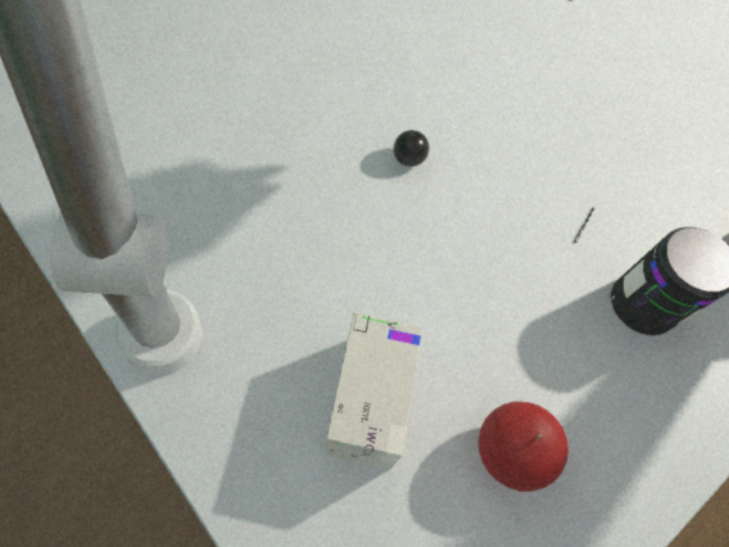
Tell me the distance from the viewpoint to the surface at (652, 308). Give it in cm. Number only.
60.0

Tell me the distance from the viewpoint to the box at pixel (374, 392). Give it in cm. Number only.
51.5

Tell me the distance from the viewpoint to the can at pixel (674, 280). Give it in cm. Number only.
55.6

